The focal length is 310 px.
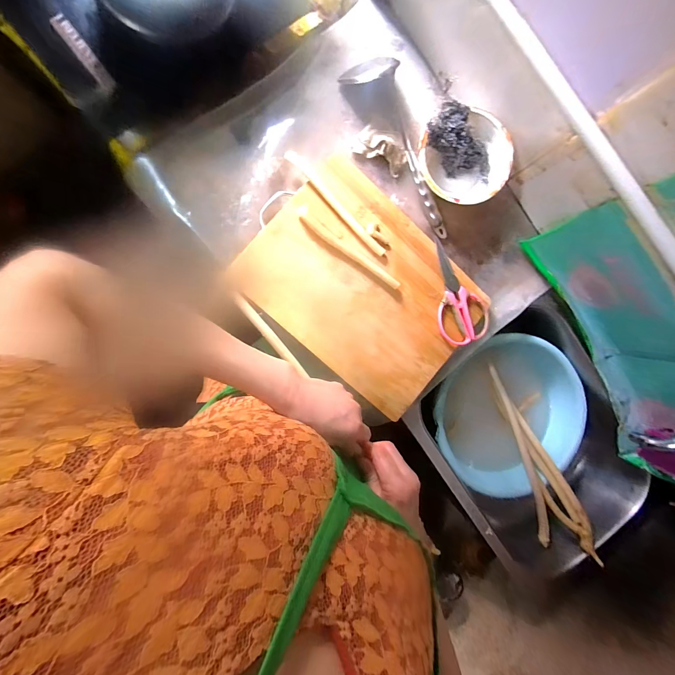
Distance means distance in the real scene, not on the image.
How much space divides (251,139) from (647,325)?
71.4 cm

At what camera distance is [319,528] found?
0.210m

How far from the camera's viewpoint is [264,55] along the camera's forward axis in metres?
0.584

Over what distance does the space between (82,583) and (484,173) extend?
2.214ft

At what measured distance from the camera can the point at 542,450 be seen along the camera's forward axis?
2.219 feet

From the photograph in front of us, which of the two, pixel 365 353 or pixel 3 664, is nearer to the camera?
pixel 3 664

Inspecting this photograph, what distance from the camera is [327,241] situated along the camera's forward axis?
19.84 inches

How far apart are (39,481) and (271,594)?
12.9 cm

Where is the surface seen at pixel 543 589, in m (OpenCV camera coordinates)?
(0.450, 0.551, 0.694)

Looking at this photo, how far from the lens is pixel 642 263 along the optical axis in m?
0.457

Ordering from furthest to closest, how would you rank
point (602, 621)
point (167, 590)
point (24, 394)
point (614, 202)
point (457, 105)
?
point (602, 621), point (457, 105), point (614, 202), point (24, 394), point (167, 590)

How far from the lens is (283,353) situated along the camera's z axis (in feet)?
1.203

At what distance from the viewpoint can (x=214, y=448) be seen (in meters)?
0.195

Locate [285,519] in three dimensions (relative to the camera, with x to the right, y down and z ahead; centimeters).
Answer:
(-3.3, 11.5, 19.7)

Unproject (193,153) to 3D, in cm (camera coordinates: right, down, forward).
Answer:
(-22.7, -29.0, 47.9)

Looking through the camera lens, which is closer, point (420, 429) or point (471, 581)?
point (420, 429)

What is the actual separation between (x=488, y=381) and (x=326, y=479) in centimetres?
56.4

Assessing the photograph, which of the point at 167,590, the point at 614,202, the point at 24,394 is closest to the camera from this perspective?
the point at 167,590

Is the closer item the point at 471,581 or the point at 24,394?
the point at 24,394

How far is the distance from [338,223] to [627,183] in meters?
0.392

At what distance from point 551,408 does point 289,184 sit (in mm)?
728

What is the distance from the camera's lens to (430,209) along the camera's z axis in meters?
0.547

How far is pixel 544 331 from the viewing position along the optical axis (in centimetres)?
65.9
